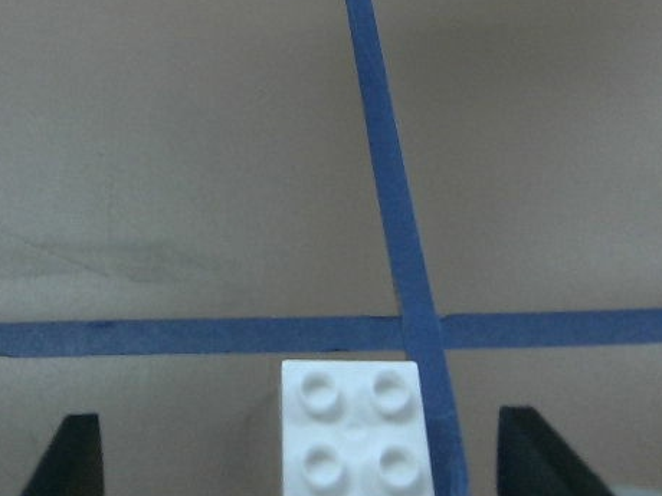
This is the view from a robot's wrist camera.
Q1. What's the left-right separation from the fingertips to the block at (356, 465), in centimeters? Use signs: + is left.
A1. -1.2

